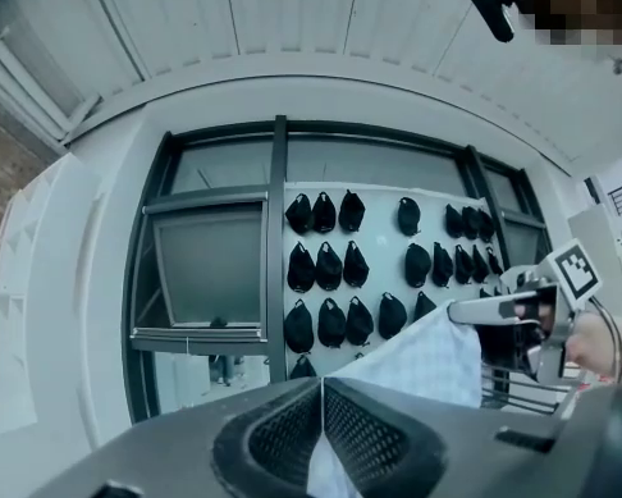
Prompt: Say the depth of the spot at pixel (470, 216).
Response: Looking through the camera, the spot at pixel (470, 216) is about 117cm away.

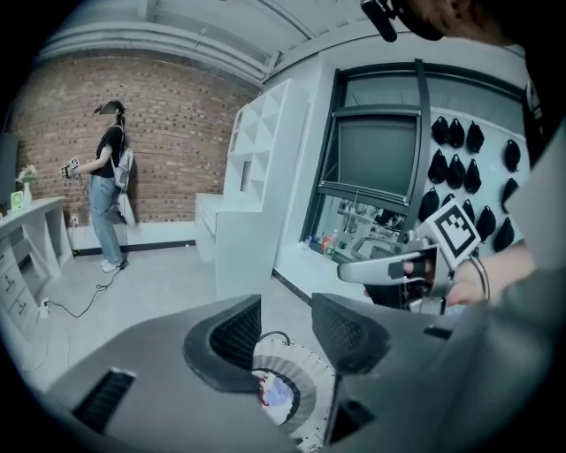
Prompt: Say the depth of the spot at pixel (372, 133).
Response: Looking through the camera, the spot at pixel (372, 133) is about 100cm away.

